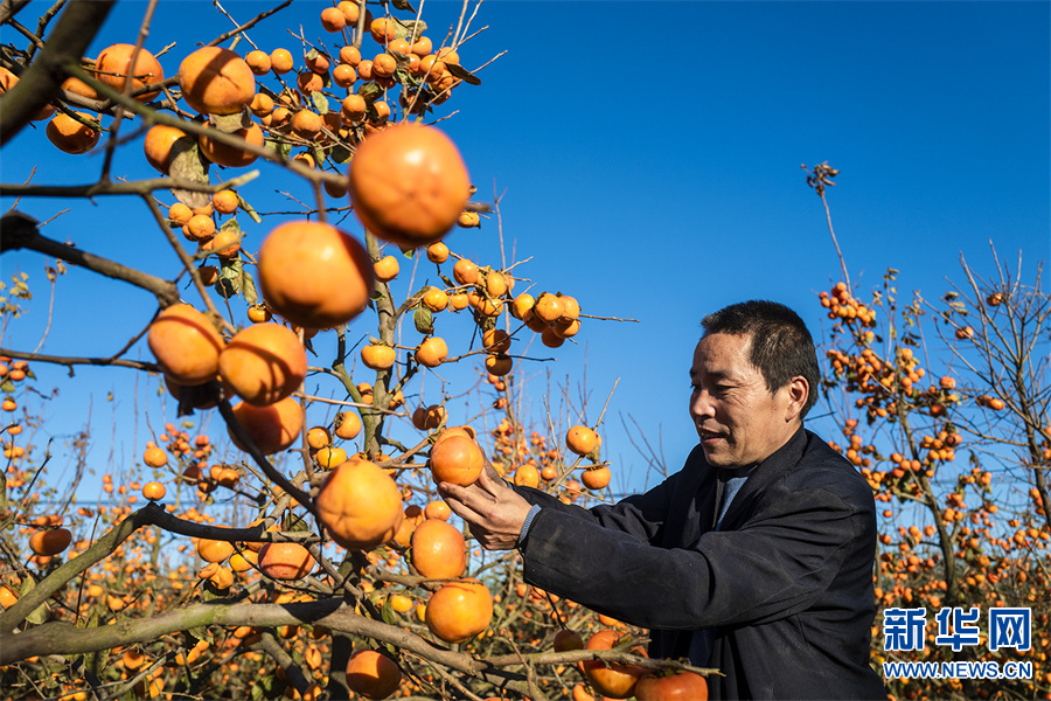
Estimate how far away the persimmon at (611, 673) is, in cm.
163.9
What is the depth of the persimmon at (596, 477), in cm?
252.5
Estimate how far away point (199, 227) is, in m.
1.67
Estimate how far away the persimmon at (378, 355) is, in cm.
238.3
